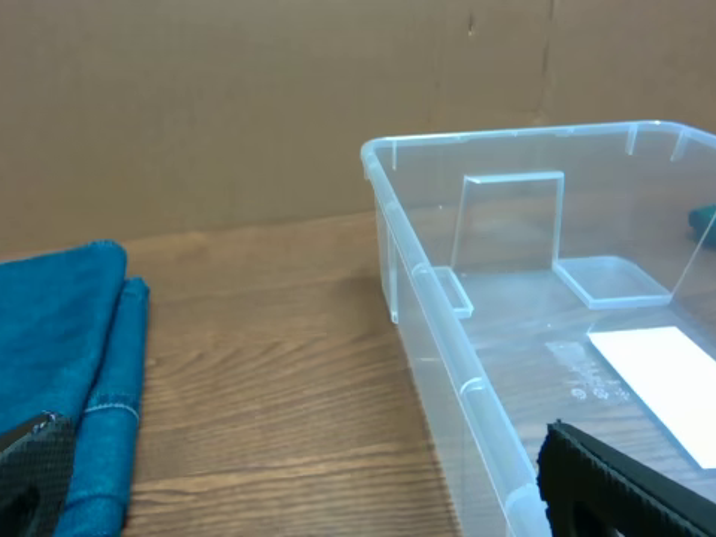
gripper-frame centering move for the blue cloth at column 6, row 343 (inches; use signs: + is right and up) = (-8, -5)
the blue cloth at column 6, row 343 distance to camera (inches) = 14
